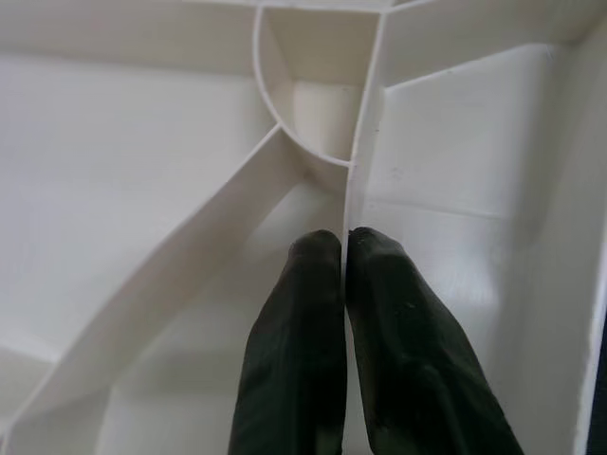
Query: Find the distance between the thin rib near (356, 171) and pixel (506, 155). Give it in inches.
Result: 1.8 in
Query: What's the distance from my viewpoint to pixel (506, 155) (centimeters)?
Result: 11.3 cm
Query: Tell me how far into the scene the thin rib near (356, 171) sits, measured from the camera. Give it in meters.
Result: 0.106 m
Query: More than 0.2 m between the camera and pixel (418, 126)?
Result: nope
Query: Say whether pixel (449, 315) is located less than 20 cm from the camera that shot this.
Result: yep
